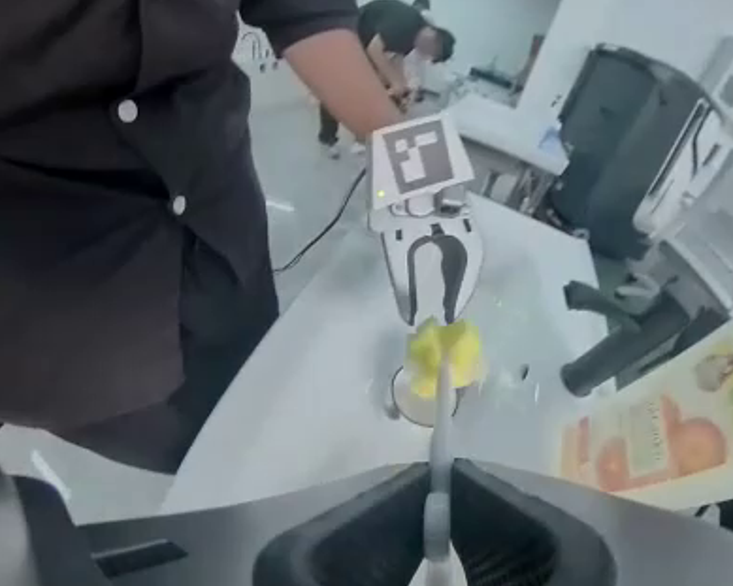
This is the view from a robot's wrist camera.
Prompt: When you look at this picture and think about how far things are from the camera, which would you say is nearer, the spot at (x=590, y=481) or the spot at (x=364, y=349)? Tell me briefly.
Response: Should be the spot at (x=590, y=481).

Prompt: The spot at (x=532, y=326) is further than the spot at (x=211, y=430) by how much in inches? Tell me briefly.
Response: The spot at (x=532, y=326) is 4 in farther back.

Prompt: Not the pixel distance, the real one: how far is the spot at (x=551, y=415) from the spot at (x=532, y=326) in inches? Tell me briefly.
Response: Straight line: 5 in.

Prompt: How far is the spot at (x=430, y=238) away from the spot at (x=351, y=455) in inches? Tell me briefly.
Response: approx 9 in

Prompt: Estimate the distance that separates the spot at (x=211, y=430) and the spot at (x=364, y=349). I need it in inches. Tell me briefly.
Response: approx 7 in

